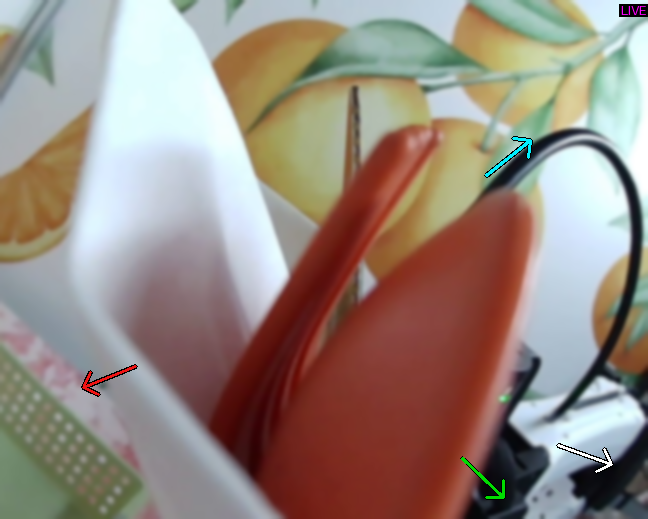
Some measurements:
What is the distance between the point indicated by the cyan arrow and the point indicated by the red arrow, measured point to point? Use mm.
657
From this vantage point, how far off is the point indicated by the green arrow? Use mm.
274
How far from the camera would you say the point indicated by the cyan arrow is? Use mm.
693
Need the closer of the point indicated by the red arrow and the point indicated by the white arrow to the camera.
point indicated by the white arrow
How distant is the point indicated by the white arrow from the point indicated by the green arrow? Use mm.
234
